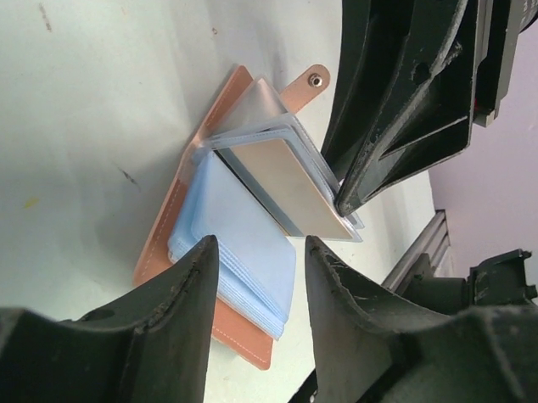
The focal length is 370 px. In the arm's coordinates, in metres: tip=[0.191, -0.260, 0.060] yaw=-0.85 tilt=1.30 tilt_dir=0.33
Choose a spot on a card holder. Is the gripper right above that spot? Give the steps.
Card holder: at (237, 331)
Going straight down, the gripper lands at: (171, 251)
Offset right in the image: about 0.028 m
Offset up in the image: about -0.039 m
Image right, in the arm's axes = (cos(yaw), sin(yaw)) = (cos(-0.85), sin(-0.85)) = (0.660, -0.751)
Image up, in the arm's axes = (-sin(yaw), cos(yaw)) = (0.751, 0.660)
Move = offset right * image right + offset up * image up = 0.028 * (0.660, -0.751) + (-0.039) * (0.751, 0.660) = (-0.011, -0.047) m
New position = tip + move = (0.191, -0.260) + (-0.011, -0.047) = (0.180, -0.307) m
Length of the move = sqrt((-0.011)^2 + (-0.047)^2) = 0.048 m
Lined up (within 0.02 m)? 0.048 >= 0.02, so no
